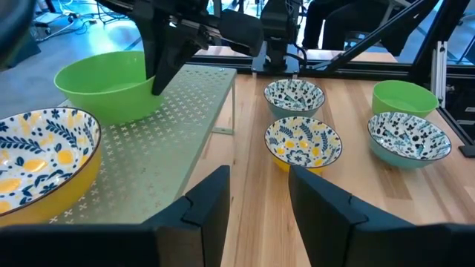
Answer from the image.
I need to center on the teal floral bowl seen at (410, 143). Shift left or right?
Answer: right
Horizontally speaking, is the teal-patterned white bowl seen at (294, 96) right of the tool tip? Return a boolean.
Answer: true
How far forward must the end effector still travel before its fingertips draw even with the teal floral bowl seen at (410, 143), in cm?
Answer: about 30 cm
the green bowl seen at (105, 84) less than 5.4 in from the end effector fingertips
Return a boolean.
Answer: false
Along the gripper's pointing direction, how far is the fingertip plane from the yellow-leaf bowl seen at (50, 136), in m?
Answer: about 0.12 m
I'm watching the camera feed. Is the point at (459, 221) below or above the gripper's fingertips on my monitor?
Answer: below
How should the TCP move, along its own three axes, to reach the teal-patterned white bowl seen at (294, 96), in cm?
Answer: right 11 cm / down 4 cm / forward 42 cm
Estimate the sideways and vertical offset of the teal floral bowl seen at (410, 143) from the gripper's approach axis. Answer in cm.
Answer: right 30 cm / down 10 cm
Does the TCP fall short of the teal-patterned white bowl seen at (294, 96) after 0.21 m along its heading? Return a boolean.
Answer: true
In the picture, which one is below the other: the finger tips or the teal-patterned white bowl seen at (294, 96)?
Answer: the finger tips
